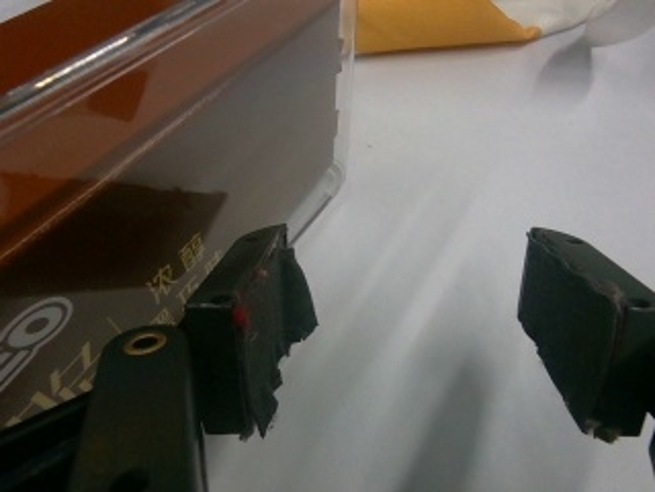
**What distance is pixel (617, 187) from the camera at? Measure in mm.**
From the lens, pixel (617, 187) is about 154 mm away.

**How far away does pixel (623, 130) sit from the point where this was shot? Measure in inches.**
The distance between the lens and pixel (623, 130) is 6.8 in.

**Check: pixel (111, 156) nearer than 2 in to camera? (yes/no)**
no

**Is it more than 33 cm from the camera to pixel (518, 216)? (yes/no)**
no

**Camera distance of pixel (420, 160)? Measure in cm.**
In camera coordinates, pixel (420, 160) has a depth of 16.1 cm.

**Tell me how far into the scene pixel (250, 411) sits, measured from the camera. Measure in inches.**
The depth of pixel (250, 411) is 2.7 in.

